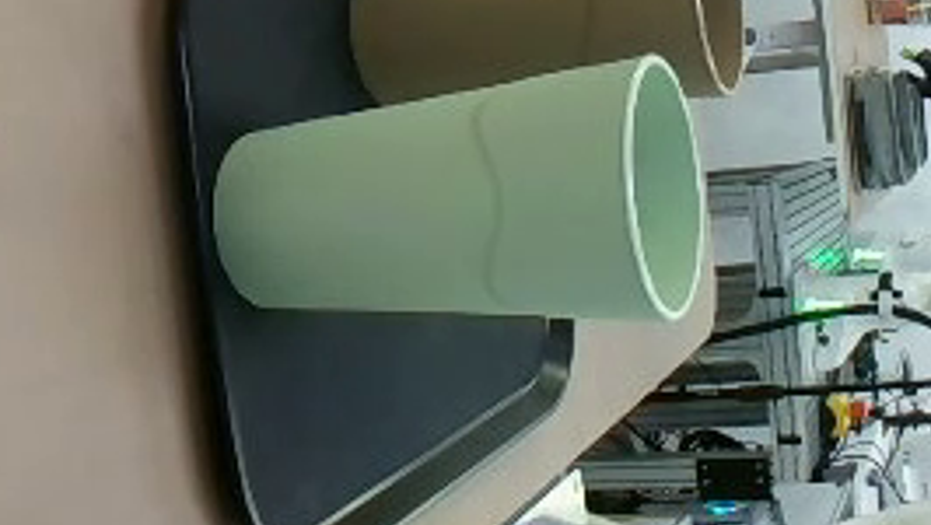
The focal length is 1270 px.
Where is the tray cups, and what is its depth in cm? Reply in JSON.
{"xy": [467, 211], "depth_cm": 39.6}
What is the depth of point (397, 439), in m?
0.550
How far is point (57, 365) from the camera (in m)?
0.356
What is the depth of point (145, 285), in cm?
40.1
